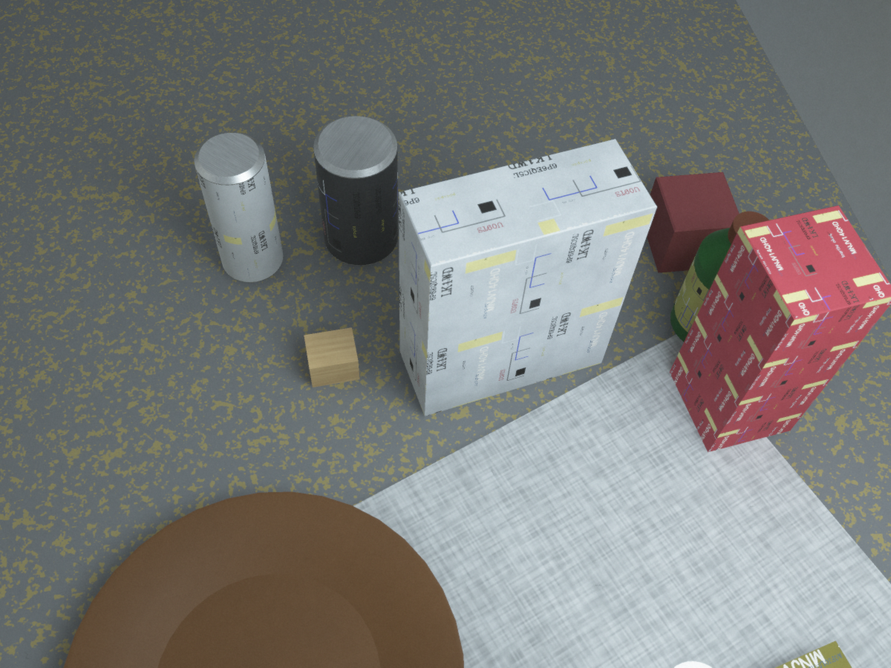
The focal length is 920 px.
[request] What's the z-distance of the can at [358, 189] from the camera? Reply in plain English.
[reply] Approximately 72.4 cm.
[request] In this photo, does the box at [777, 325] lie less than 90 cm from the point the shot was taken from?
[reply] Yes.
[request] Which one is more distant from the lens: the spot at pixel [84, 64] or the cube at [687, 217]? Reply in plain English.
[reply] The more distant is the spot at pixel [84, 64].
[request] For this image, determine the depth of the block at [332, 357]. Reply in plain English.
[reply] It's about 72.9 cm away.
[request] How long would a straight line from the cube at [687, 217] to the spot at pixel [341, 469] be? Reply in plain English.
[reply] Best guess: 35.6 cm.
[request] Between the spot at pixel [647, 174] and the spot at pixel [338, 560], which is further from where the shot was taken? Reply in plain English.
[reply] The spot at pixel [647, 174] is more distant.
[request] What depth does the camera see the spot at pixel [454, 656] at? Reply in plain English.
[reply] Somewhere near 61.7 cm.
